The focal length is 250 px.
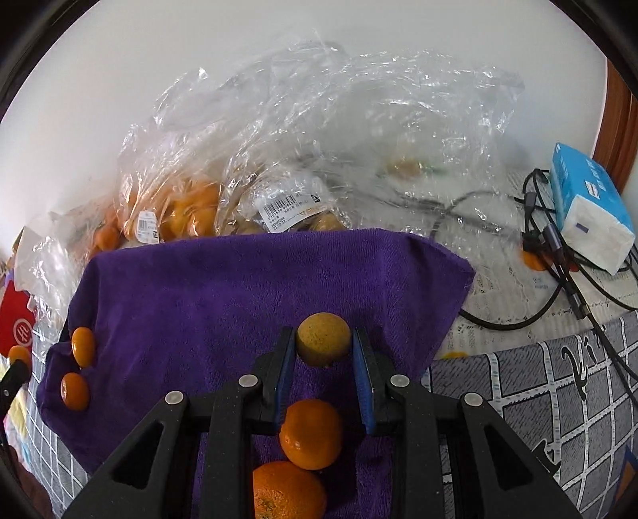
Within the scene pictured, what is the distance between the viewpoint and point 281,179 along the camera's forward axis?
17.7cm

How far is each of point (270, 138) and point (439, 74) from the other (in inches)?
5.93

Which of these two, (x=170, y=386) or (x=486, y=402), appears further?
(x=170, y=386)

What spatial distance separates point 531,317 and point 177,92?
1.260 ft

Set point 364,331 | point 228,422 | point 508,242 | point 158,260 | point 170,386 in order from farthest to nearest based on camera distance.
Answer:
1. point 158,260
2. point 508,242
3. point 170,386
4. point 364,331
5. point 228,422

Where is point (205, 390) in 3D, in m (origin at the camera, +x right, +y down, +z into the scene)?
(-0.077, 0.076, 0.132)

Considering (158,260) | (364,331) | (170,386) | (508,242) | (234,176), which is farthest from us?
(234,176)

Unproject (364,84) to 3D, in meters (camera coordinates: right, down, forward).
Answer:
(0.030, -0.139, 0.142)

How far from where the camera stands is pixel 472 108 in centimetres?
13.0

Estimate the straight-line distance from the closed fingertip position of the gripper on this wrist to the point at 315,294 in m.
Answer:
0.035

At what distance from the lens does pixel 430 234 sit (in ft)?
0.562

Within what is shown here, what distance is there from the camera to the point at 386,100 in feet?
0.491

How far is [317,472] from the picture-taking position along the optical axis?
91 millimetres

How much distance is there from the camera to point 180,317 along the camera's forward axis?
16.8 cm

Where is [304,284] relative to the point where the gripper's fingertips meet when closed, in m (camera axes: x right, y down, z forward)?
(-0.014, -0.029, 0.029)

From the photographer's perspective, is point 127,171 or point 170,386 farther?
point 127,171

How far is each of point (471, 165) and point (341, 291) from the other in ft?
0.520

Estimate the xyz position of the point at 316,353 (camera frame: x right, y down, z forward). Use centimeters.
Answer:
(-0.4, 3.7, 10.6)

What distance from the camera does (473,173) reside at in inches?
6.86

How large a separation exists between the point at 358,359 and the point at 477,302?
10.0 centimetres

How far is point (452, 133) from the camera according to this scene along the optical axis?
0.157 meters

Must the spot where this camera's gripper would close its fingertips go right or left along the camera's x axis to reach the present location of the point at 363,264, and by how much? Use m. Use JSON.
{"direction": "right", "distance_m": 0.021}

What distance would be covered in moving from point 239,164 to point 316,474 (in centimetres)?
24.2

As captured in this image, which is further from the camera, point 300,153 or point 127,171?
point 127,171

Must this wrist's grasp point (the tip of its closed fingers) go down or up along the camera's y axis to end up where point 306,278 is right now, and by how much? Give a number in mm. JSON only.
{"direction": "up", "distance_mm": 32}

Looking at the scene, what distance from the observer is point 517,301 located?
13.2 centimetres

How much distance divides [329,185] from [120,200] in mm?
294
